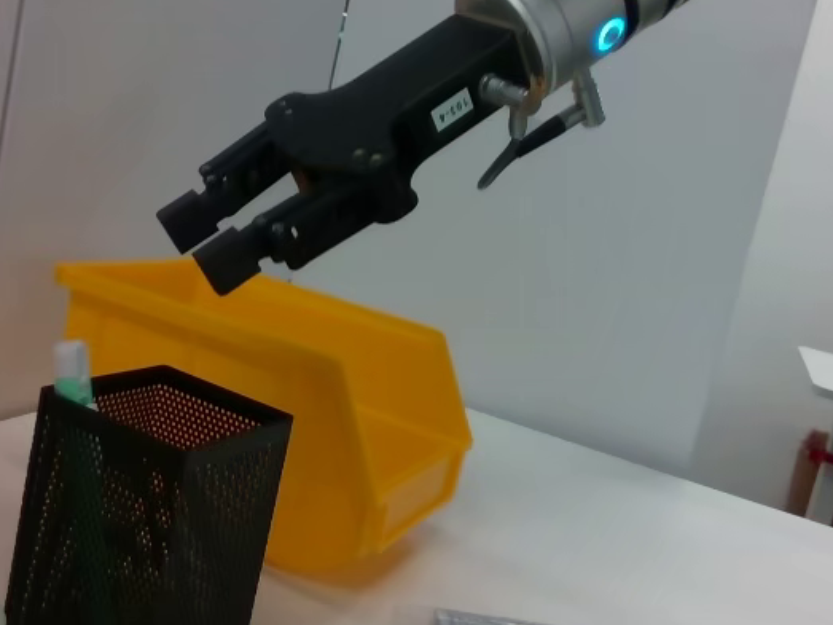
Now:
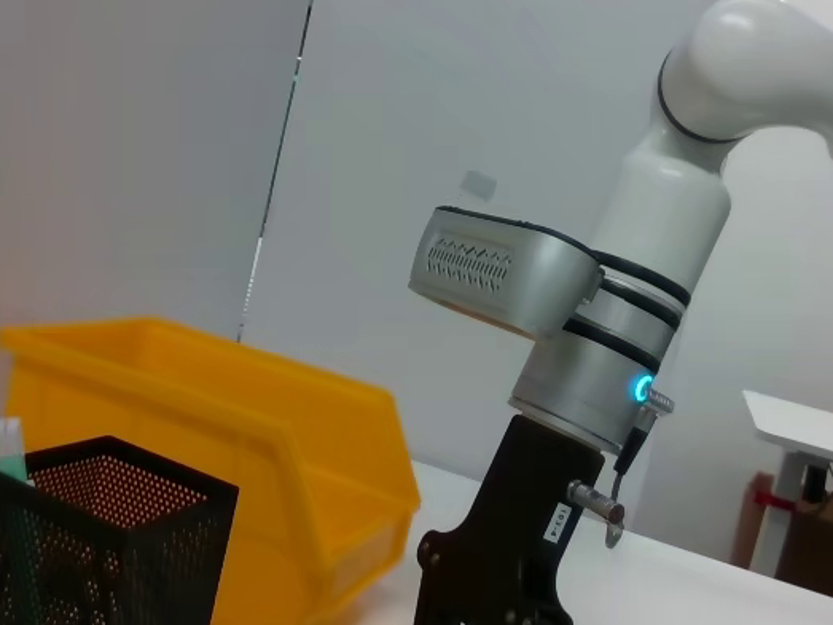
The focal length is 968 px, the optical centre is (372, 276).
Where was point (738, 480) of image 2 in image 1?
[792, 437]
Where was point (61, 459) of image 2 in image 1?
[118, 386]
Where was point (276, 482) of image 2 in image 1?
[329, 415]
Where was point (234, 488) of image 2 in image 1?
[289, 416]
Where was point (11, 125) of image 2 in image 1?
[64, 62]
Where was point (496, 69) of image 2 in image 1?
hidden
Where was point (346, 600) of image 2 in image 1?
[399, 534]
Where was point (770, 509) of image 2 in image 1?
[824, 465]
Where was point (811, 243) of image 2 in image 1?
out of view
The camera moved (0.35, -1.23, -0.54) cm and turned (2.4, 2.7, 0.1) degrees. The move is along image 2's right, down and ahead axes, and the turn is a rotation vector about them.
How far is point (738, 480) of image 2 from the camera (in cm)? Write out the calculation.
Match in image 1: (792, 437)
Lens distortion: small
With the camera's turn undone = (792, 437) rotated by (-2.4, -2.7, -0.1) degrees = (742, 475)
Disparity in y = 475 - 480 = -5 px, too small to triangulate
Depth ≈ 247.2 cm
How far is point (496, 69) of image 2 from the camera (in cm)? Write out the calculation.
Match in image 1: hidden, so can't triangulate
Depth ≈ 83.2 cm
